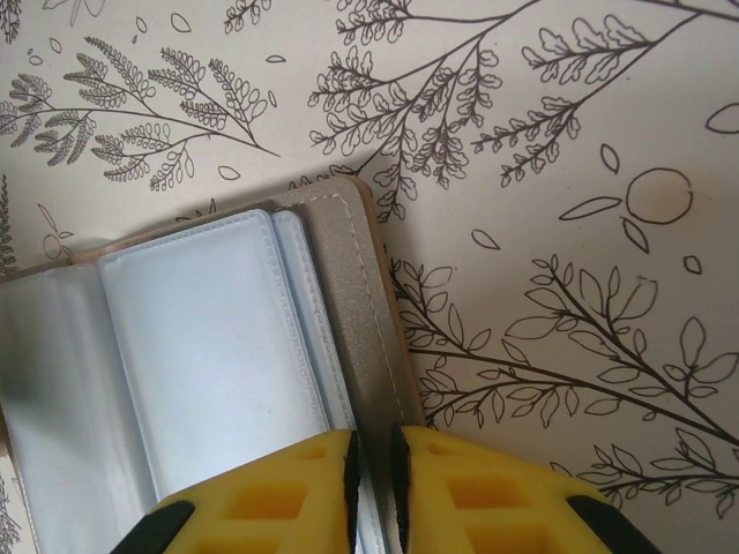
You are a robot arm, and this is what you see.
**Question:** Report the distance the card holder located at 208,371 lies ahead of the fingertips along the gripper's heading.
**Answer:** About 1.9 cm.

**Question:** Estimate the sideways and vertical offset of the card holder located at 208,371 from the gripper's line of sight.
**Answer:** Left: 4.0 cm and up: 0.6 cm.

